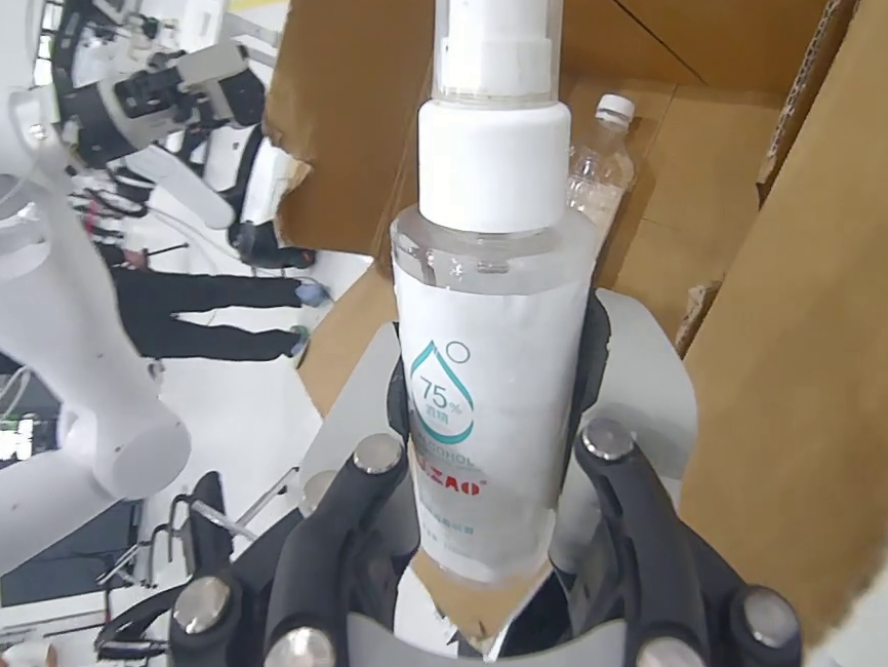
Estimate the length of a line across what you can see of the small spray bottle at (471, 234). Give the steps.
Physical size ≈ 3.9 cm
Edge pixels: (392, 241), (590, 225)
Apparent size = √((590 - 392)² + (241 - 225)²) = 199 px
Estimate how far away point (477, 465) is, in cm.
10.7
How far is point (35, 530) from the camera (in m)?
0.44
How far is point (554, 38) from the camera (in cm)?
8.3
